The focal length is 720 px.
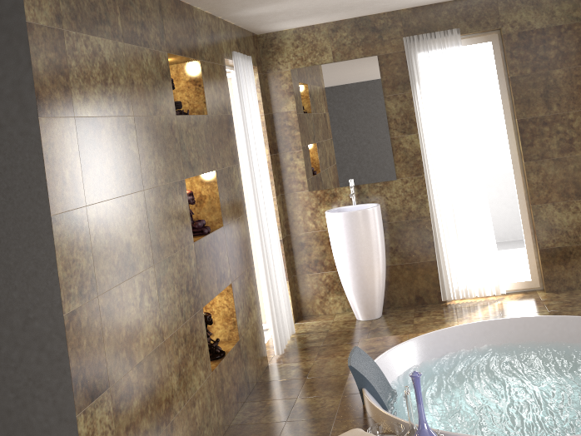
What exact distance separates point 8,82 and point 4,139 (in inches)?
8.2

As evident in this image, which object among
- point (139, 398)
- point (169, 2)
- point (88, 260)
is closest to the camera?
point (88, 260)

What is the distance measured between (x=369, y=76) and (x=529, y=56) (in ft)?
4.35

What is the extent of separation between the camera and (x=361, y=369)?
409cm

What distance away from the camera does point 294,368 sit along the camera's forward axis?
17.0 ft

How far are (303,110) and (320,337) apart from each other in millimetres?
1887

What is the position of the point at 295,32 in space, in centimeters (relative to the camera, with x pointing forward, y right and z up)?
(615, 4, 162)

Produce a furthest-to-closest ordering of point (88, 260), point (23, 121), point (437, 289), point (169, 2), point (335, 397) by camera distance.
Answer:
point (437, 289)
point (335, 397)
point (169, 2)
point (88, 260)
point (23, 121)

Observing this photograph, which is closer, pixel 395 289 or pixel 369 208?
pixel 369 208

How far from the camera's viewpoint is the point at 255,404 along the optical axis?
4.62 m

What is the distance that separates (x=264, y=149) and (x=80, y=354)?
3221 millimetres

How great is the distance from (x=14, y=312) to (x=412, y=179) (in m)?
4.05

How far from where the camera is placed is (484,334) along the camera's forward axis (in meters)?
4.81

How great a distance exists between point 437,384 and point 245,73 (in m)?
2.62

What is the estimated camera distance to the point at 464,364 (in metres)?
4.51

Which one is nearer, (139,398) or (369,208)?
(139,398)

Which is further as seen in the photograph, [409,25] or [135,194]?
[409,25]

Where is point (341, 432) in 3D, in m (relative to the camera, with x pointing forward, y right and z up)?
(3.73, 0.25, -1.02)

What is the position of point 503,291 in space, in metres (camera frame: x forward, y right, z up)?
(6.14, 1.75, -0.59)

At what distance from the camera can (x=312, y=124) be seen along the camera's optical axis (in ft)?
20.4

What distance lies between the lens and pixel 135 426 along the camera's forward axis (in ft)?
10.4

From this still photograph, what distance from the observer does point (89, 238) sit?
2.90 metres

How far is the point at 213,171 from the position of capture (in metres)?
4.61
